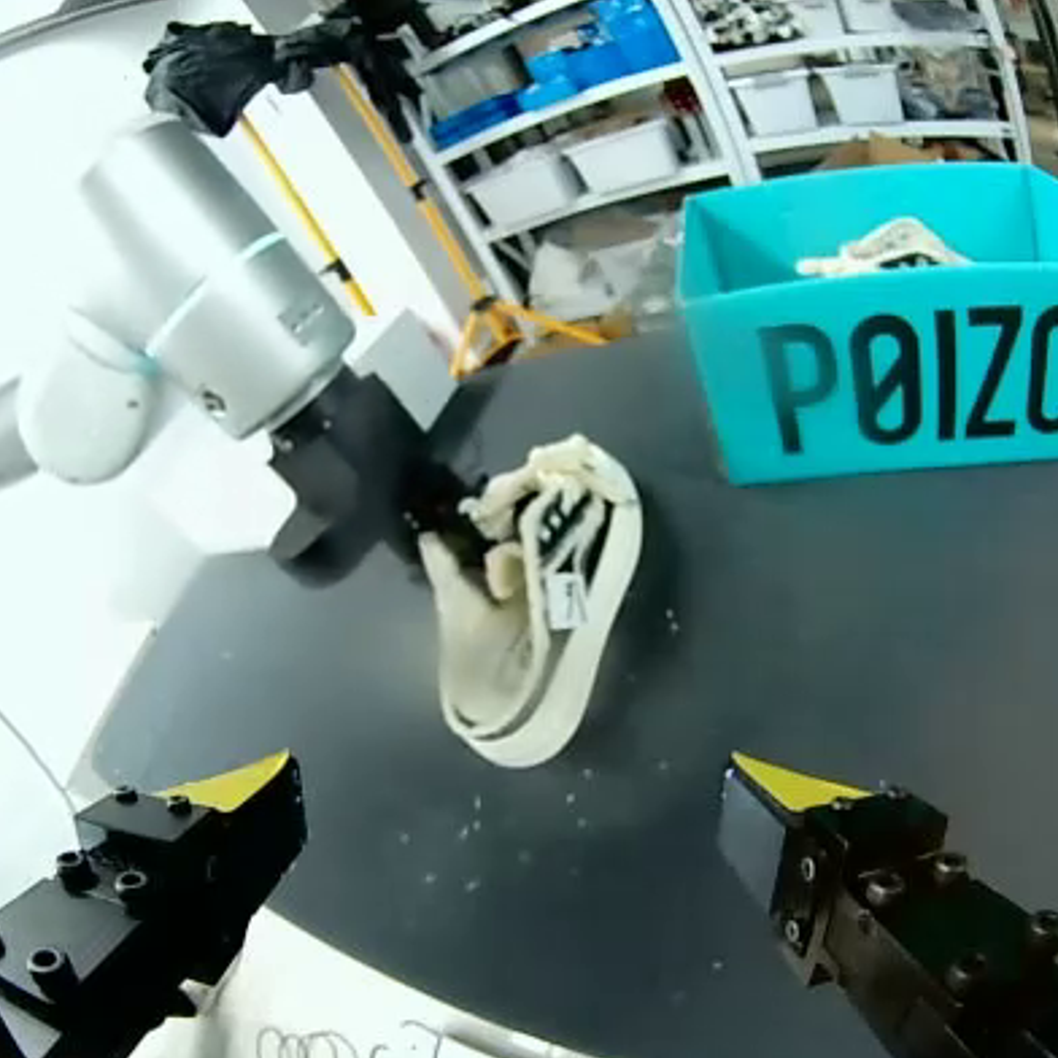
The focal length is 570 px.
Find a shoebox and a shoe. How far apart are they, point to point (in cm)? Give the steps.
Shoebox: pixel (832, 406), depth ≈ 32.9 cm
Shoe: pixel (527, 622), depth ≈ 36.5 cm
Gap across the image ≈ 24.9 cm
Depth gap = 36.5 - 32.9 = 3.6 cm
Straight-line distance = √(gap across the image² + depth gap²) = √(24.9² + 3.6²) = 25.2 cm
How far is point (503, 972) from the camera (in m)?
0.252
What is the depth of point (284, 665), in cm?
52.6
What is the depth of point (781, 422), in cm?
35.5
